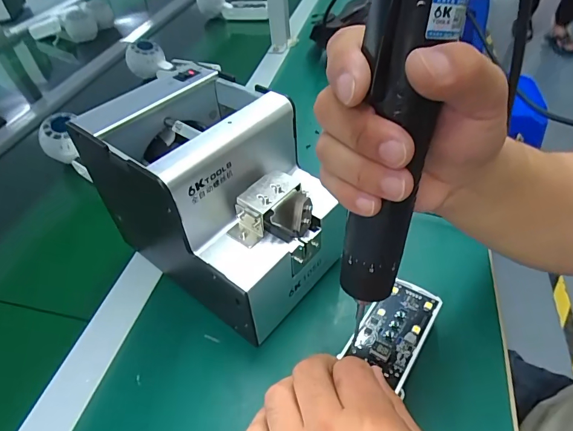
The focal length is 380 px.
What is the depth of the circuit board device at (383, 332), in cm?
28.7
